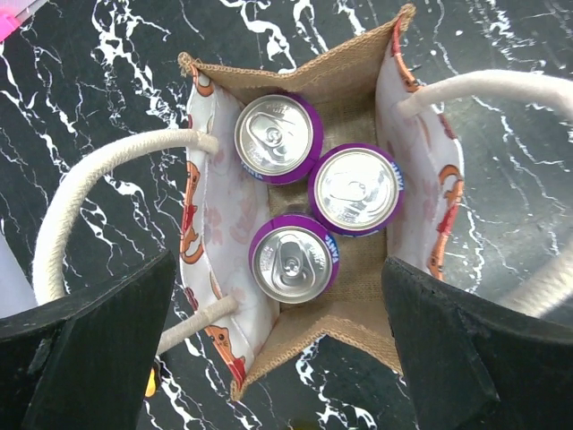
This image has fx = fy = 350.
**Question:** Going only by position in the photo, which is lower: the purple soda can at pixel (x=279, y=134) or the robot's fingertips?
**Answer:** the robot's fingertips

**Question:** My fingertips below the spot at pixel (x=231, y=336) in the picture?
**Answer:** no

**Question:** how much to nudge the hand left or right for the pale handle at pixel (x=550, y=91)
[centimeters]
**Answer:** right by 8.7 centimetres

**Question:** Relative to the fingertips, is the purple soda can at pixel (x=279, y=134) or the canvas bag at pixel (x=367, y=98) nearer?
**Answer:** the purple soda can

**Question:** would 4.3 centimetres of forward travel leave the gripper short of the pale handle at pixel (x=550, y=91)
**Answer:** no

